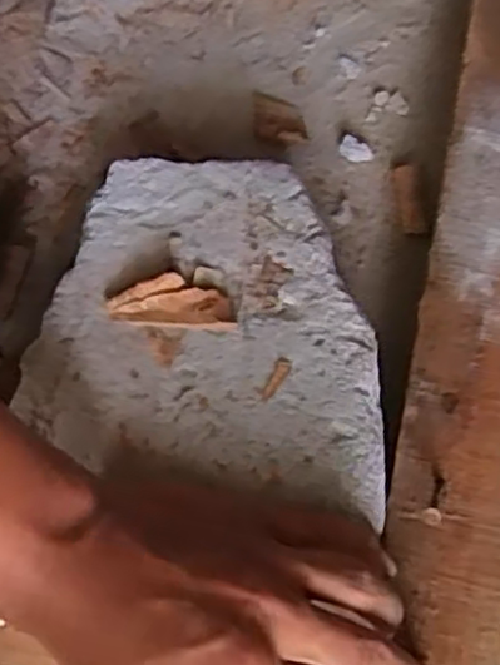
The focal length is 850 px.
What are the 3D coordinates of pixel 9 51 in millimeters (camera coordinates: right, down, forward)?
(-154, -180, 536)

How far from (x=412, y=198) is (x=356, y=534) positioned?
0.206m

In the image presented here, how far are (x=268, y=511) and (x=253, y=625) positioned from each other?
5.5 centimetres

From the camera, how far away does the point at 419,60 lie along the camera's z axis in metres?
0.515

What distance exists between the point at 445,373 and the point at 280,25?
262 millimetres

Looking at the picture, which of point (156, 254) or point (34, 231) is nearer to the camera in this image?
point (156, 254)

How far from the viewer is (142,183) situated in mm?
430

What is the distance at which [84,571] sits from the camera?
0.321 meters

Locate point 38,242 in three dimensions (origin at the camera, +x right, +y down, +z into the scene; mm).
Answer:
(-121, -53, 494)

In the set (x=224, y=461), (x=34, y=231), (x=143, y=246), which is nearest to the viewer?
(x=224, y=461)

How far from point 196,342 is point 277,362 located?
3.9 cm

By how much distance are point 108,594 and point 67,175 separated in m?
0.270

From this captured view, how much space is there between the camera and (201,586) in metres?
0.322

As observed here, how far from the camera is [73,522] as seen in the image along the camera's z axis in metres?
0.329

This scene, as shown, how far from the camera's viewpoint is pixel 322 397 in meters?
0.388

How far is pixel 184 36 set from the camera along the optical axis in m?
0.530

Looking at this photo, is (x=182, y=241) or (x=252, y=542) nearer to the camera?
(x=252, y=542)

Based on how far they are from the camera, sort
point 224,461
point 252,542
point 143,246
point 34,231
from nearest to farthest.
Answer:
point 252,542 < point 224,461 < point 143,246 < point 34,231

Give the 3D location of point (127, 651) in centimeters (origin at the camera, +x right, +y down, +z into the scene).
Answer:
(-4.2, 10.9, 31.7)

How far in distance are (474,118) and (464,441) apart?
17.8 centimetres

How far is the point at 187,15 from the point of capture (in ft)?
1.761

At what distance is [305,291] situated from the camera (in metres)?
0.407

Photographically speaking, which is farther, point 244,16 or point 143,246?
point 244,16
